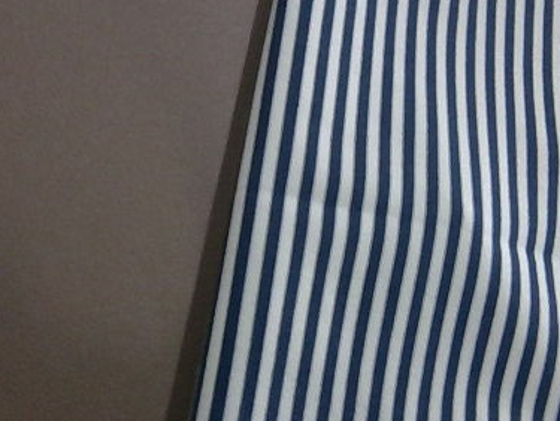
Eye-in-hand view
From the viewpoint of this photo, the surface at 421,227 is 17.6 centimeters away.
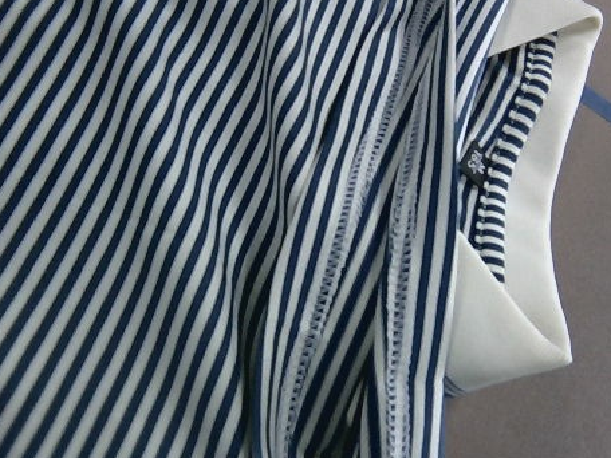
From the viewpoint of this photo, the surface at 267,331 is 18.8 centimeters away.
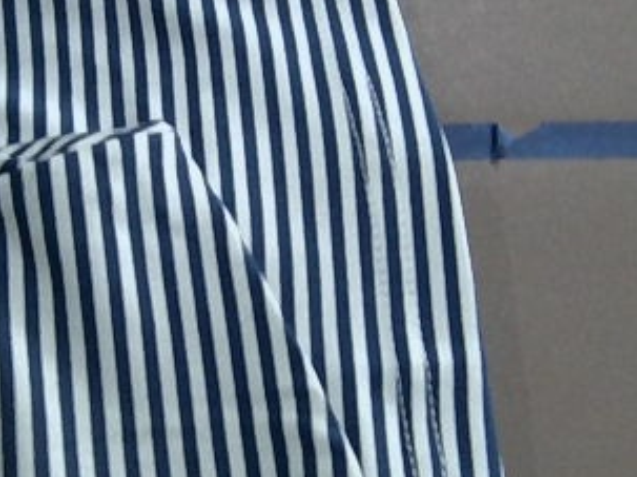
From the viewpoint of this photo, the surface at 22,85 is 22.9 centimeters away.
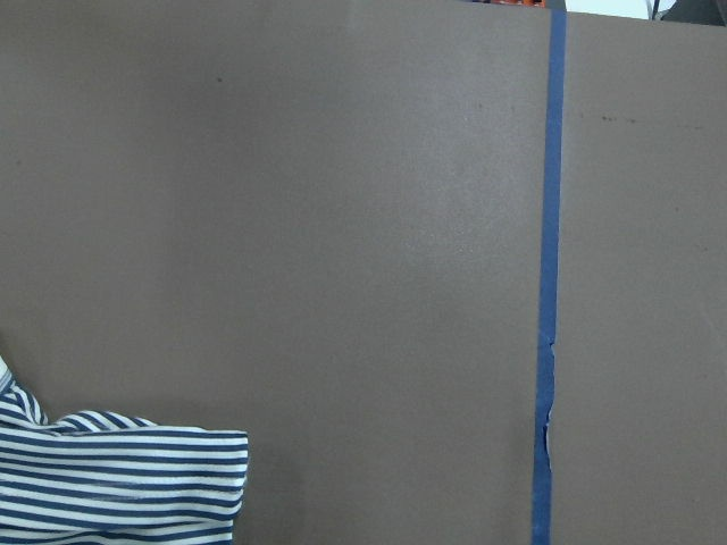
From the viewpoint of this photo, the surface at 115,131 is 32.8 centimeters away.
